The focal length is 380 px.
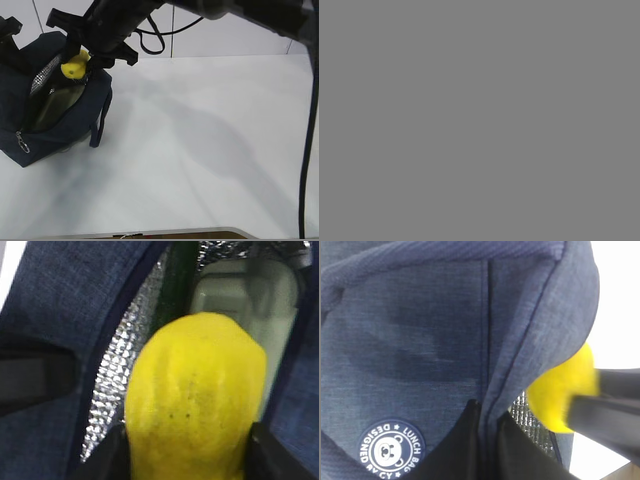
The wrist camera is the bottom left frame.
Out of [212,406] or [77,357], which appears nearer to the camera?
[212,406]

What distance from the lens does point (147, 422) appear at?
0.105m

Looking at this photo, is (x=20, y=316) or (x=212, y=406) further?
(x=20, y=316)

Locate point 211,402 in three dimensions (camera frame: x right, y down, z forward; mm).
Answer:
(14, 11, 100)

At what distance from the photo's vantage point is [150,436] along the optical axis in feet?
0.344

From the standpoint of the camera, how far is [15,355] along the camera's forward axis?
166mm

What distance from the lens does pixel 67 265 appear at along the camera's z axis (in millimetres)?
170

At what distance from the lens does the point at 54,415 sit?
18.4 centimetres

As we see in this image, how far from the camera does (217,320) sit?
0.378ft

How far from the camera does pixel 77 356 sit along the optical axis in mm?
179

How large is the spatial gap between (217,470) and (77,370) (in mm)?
97

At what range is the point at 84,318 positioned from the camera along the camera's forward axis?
0.172 m

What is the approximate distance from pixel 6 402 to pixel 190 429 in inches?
3.82

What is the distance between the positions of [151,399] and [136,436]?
12 millimetres

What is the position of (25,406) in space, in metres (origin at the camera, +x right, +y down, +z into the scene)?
(-0.058, 0.020, 0.172)

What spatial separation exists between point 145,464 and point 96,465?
0.020 m

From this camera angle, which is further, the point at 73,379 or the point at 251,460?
the point at 73,379

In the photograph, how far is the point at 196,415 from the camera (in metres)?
0.100

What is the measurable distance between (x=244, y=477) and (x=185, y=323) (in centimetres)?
4.9

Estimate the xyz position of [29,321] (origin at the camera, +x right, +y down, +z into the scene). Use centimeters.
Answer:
(-6.0, -1.8, 18.3)

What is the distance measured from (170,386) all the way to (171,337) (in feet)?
0.052
